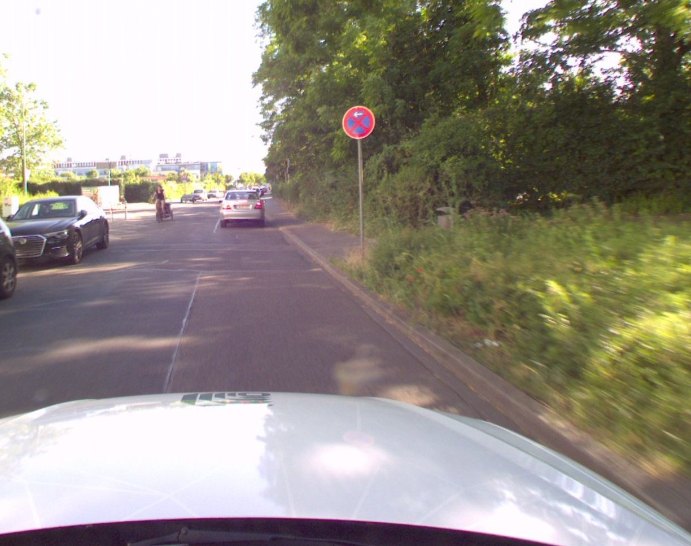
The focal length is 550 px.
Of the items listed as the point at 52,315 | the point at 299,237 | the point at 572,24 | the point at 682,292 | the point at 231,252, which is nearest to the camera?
the point at 682,292

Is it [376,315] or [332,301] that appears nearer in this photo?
[376,315]

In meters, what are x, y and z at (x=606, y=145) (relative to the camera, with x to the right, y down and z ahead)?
(6.78, -3.49, 16.40)

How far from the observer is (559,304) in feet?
16.4

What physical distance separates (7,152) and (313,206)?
119ft

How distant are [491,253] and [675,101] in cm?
1234

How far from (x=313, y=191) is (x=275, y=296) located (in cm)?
1609

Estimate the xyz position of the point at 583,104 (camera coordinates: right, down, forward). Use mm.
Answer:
(6430, -4726, 16639)

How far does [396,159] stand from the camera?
53.6 ft

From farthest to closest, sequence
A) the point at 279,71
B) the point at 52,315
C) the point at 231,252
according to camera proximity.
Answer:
the point at 279,71 → the point at 231,252 → the point at 52,315

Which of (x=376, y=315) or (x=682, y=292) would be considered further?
(x=376, y=315)

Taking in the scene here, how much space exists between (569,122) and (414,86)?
5.07m

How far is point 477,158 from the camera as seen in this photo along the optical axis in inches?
602

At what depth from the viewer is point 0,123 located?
33.7 meters

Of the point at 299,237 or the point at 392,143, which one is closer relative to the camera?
the point at 299,237

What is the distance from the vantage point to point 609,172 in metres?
17.3

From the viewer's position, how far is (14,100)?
136ft

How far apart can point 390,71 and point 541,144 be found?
5240 millimetres

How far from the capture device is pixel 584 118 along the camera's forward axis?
16343 millimetres

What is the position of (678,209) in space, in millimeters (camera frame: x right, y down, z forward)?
(8349, -1786, 16511)

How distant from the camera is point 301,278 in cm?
926

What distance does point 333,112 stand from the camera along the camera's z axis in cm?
1973

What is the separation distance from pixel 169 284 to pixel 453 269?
432 cm
